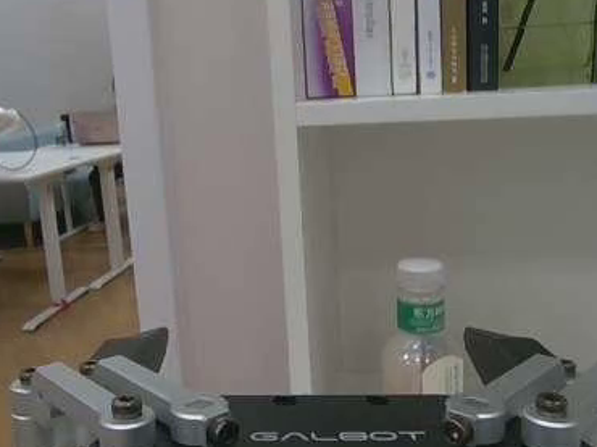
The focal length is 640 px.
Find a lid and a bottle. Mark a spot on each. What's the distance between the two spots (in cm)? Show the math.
Lid: pixel (420, 275), depth ≈ 53.0 cm
Bottle: pixel (417, 347), depth ≈ 53.7 cm
Difference across the image ≈ 6.3 cm
Depth difference = 53.7 - 53.0 = 0.7 cm
Distance = sqrt(difference across the image^2 + depth difference^2) = sqrt(6.3^2 + 0.7^2) = 6.3 cm
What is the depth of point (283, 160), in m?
0.512
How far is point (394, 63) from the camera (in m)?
0.535
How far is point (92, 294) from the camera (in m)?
3.427
